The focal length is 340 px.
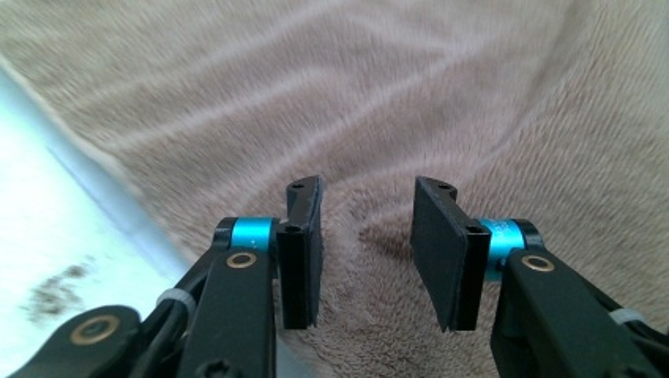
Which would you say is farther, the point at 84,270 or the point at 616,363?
the point at 84,270

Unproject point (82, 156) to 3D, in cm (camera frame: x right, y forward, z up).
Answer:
(-11.5, 15.6, 1.4)

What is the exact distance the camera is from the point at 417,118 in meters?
0.164

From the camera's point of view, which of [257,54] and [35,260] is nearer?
[35,260]

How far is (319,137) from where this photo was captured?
0.152m

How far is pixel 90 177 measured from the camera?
14.9cm

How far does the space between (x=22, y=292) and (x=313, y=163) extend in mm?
115

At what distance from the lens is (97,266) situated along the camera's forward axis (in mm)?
126

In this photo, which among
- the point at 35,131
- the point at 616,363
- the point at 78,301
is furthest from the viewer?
the point at 35,131

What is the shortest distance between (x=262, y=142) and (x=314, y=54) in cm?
6.2

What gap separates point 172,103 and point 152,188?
0.049 m

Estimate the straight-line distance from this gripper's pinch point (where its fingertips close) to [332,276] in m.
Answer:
0.024

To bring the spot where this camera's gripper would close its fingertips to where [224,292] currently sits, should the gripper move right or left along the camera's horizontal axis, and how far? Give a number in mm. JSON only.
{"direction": "left", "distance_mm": 30}

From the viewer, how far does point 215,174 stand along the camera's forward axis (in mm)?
133

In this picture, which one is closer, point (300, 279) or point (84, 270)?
point (300, 279)

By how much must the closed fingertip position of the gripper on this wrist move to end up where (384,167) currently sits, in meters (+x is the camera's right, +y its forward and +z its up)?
(0.011, 0.035, 0.015)

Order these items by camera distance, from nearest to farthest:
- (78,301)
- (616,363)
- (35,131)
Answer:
1. (616,363)
2. (78,301)
3. (35,131)

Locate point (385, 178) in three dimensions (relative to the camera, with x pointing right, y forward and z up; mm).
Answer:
(22, 143, 4)

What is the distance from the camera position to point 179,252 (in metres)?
0.118

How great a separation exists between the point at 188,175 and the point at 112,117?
0.047 meters

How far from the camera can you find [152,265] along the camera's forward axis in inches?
4.94

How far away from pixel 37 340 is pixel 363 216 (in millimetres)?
117

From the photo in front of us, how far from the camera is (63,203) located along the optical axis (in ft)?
0.464

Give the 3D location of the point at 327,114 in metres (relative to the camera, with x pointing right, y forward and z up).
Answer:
(-0.003, 0.162, 0.035)

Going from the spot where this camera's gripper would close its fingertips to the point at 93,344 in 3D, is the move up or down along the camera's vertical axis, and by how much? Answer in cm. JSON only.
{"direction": "down", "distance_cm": 1.7}

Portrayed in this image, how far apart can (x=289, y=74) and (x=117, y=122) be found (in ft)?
0.261

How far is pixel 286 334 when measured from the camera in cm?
9.4
